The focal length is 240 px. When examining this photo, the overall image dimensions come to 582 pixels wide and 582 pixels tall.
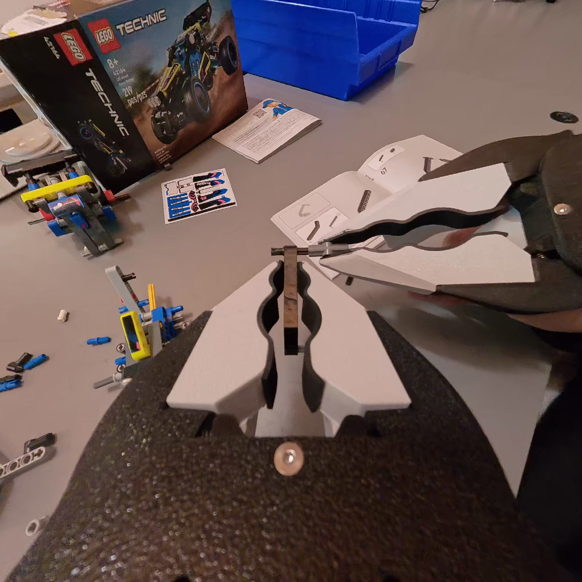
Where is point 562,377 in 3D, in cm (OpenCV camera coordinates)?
(20.4, 6.5, 18.4)

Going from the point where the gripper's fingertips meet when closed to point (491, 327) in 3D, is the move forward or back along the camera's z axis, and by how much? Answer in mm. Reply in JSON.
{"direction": "forward", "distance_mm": 49}

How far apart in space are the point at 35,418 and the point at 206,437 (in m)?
0.221

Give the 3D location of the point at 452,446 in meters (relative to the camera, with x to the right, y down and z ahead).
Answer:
(0.037, 0.035, 0.056)

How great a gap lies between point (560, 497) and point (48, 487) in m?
0.320

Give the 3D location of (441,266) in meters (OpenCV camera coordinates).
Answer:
(0.076, -0.012, 0.124)

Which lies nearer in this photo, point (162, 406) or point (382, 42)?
point (162, 406)

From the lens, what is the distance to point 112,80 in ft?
0.808

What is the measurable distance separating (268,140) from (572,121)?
43.5 centimetres

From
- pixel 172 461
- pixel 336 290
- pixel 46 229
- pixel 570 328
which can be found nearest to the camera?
pixel 172 461

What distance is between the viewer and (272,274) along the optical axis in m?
0.120

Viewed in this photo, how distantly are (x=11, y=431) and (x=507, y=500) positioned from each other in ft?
0.933

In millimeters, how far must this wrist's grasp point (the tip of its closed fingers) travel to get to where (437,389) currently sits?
103

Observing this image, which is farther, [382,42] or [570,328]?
[382,42]

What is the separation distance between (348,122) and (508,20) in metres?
0.715

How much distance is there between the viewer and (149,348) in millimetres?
165

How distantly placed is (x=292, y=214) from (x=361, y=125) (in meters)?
0.215

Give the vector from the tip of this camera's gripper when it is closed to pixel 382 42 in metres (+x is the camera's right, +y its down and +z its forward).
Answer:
(0.175, -0.461, 0.314)

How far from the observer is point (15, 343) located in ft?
0.698

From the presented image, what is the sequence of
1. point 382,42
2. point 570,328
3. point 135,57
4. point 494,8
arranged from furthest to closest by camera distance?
point 494,8 → point 382,42 → point 135,57 → point 570,328

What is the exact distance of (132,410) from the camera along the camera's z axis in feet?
0.205

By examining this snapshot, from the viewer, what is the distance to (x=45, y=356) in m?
0.201

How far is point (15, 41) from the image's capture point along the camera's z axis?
0.192 metres

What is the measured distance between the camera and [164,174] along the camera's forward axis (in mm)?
327

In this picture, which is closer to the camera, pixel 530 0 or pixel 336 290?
pixel 336 290

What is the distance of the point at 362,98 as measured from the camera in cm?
41.3

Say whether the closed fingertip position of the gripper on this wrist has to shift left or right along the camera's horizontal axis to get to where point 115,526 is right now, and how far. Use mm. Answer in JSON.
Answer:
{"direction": "left", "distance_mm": 30}
